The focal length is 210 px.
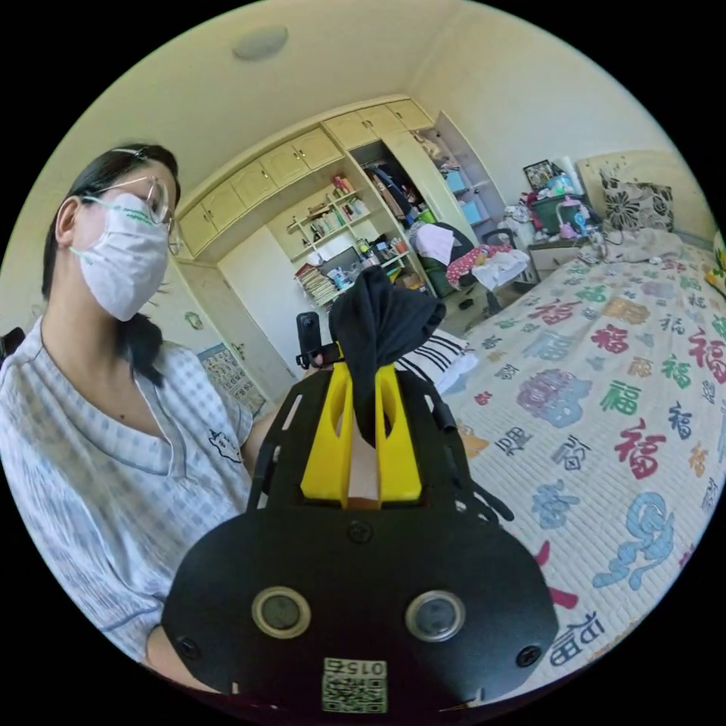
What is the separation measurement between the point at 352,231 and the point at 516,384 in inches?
108.86

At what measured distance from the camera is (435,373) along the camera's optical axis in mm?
624

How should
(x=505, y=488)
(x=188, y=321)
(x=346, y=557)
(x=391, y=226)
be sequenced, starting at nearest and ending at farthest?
1. (x=346, y=557)
2. (x=505, y=488)
3. (x=188, y=321)
4. (x=391, y=226)

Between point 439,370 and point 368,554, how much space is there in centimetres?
63.6

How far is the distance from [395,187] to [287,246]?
157.4cm

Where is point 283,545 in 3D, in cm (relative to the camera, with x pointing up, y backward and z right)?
(-4.4, -4.0, -1.9)

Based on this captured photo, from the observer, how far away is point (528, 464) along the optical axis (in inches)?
11.15

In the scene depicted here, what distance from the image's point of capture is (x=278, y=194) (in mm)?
1900

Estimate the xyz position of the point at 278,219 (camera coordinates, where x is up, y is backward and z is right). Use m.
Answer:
(2.068, -2.362, -1.092)

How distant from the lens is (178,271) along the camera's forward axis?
1519 millimetres

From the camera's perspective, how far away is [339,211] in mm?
2314

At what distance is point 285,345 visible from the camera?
111.98 inches

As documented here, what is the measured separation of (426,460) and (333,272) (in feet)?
8.729

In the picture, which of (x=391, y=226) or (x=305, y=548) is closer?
(x=305, y=548)

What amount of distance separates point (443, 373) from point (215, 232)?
9.275ft

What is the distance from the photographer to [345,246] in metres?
2.536

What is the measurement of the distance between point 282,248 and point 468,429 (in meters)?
3.002

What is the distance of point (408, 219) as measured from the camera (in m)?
2.109

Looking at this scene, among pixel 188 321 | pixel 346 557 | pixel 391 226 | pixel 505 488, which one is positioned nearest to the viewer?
pixel 346 557

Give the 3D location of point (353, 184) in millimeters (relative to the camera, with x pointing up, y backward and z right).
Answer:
(2437, -2155, -55)

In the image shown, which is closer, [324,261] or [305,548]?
[305,548]

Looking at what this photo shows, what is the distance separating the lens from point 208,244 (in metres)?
1.894

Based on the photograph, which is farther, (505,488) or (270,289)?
(270,289)
